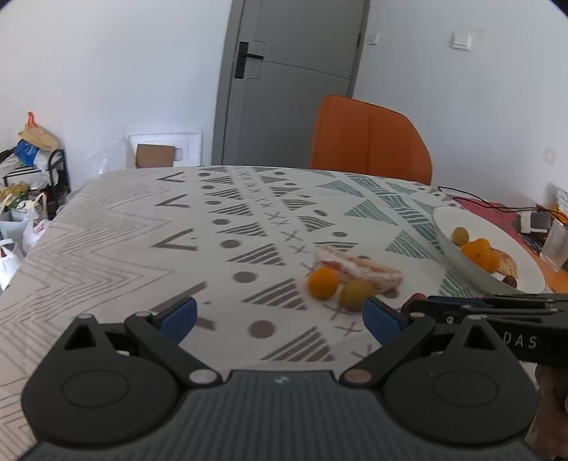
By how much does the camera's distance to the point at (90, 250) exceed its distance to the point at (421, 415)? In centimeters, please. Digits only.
15.9

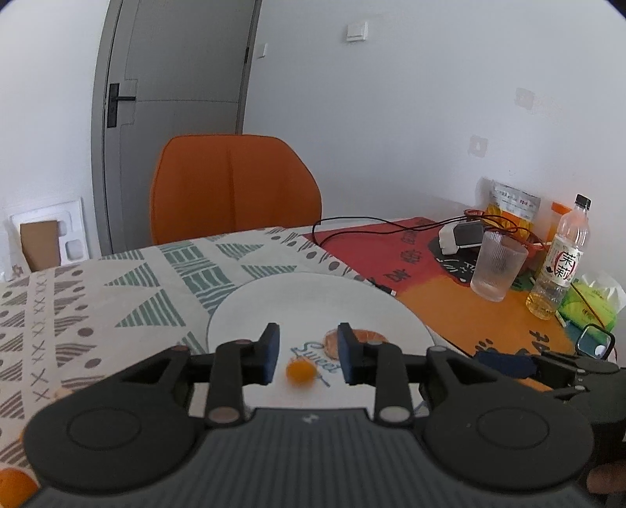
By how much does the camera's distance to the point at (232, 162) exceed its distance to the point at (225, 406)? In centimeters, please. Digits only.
66.4

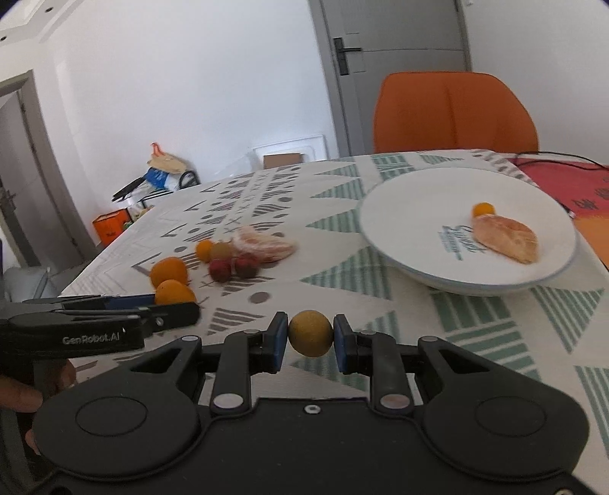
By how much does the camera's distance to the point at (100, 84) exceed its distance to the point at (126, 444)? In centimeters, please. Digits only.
142.8

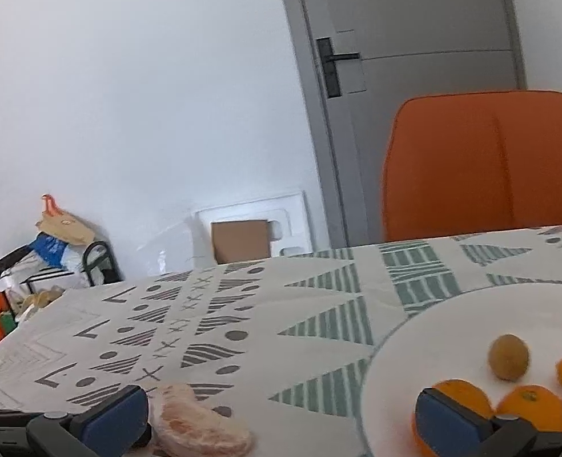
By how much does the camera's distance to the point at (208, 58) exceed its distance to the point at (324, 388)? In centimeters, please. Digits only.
133.7

